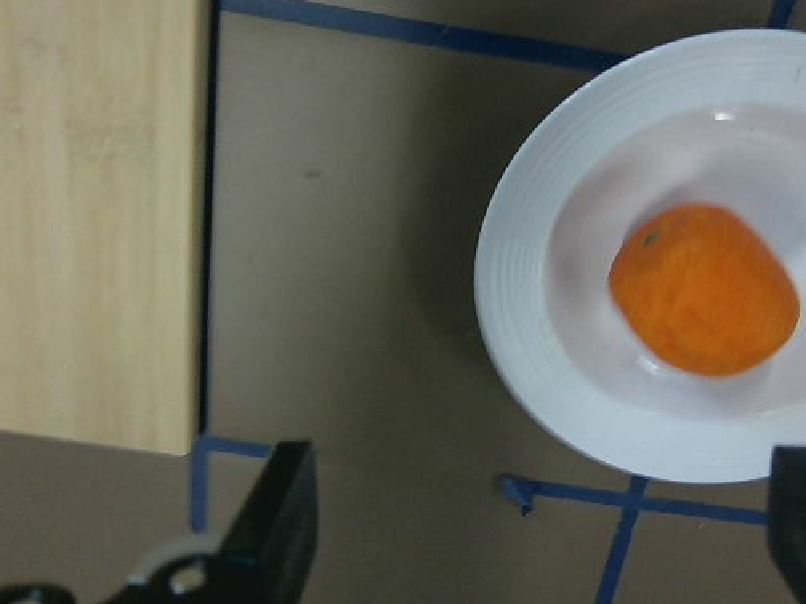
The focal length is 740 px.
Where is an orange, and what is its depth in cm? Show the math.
Pixel: (697, 285)
Edges: (654, 219), (752, 365)
Size in the image = sqrt((752 - 654)^2 + (365 - 219)^2) = 176 px
Physical size: about 7.1 cm
Depth = focal length * physical size / size in the image = 740 * 7.1 / 176 = 29.9 cm
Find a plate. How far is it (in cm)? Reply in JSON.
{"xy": [793, 130], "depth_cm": 31.2}
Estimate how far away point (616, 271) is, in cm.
32.3
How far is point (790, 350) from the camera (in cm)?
36.3
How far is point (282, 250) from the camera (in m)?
0.357
